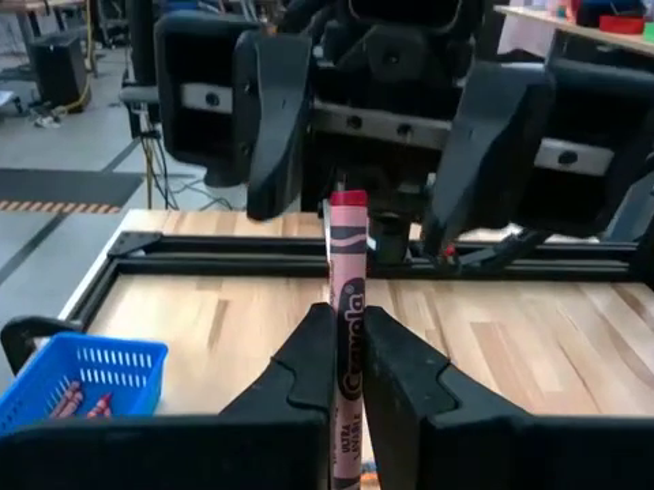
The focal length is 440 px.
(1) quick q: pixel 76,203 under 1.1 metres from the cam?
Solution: no
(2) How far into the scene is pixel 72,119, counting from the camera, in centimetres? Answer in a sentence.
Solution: Pixel 72,119 appears at a camera distance of 368.0 centimetres.
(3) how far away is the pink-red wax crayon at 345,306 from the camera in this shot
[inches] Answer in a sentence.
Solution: From the lens, the pink-red wax crayon at 345,306 is about 3.9 inches away.
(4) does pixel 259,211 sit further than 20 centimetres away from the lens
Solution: no
